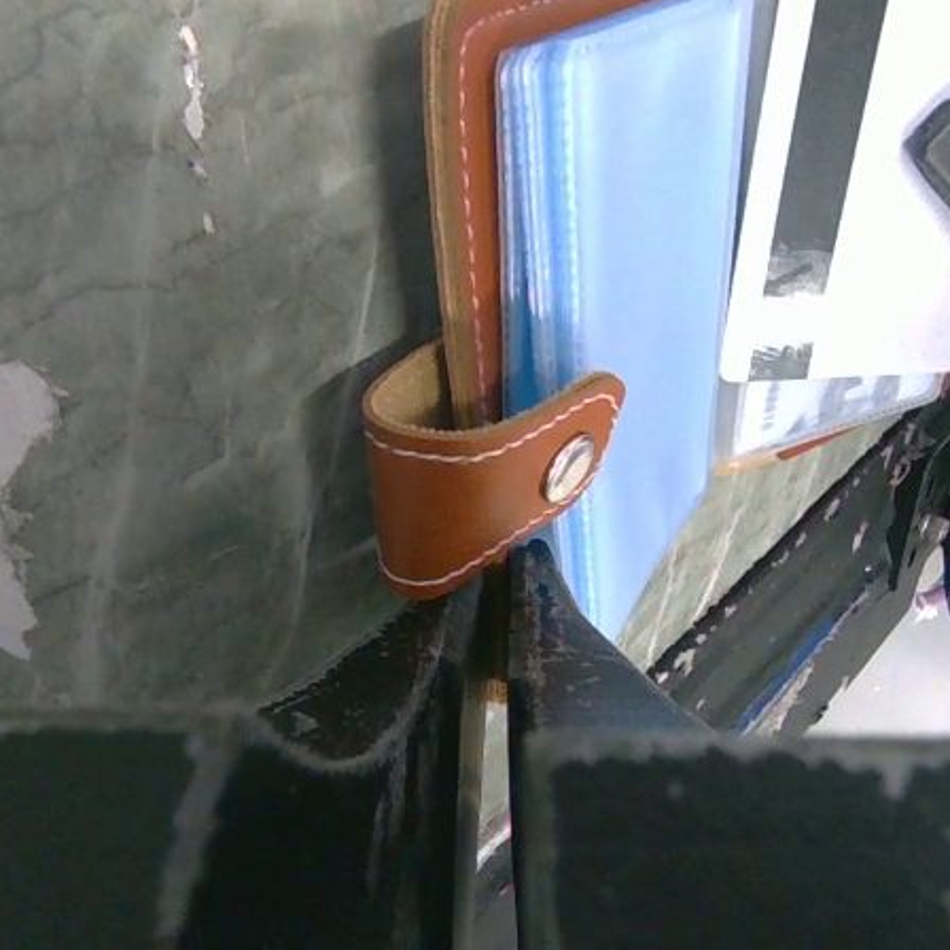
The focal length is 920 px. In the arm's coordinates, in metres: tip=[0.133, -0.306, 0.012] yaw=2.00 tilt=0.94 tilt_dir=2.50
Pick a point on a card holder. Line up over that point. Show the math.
Card holder: pixel (626, 90)
Spot straight below the gripper: (470, 537)
Error right in the picture ~ 0.008 m
Error up in the picture ~ 0.072 m
Picture right, in the arm's axes = (cos(yaw), sin(yaw)) = (cos(2.00), sin(2.00)) = (-0.416, 0.909)
Picture up, in the arm's axes = (-sin(yaw), cos(yaw)) = (-0.909, -0.416)
Move = error right * picture right + error up * picture up = 0.008 * (-0.416, 0.909) + 0.072 * (-0.909, -0.416) = (-0.069, -0.023) m
Target = tip + move = (0.133, -0.306) + (-0.069, -0.023) = (0.064, -0.329) m
Distance to move = sqrt((-0.069)**2 + (-0.023)**2) = 0.073 m
Lined up to begin with (within 0.02 m)? 0.073 >= 0.02, so no
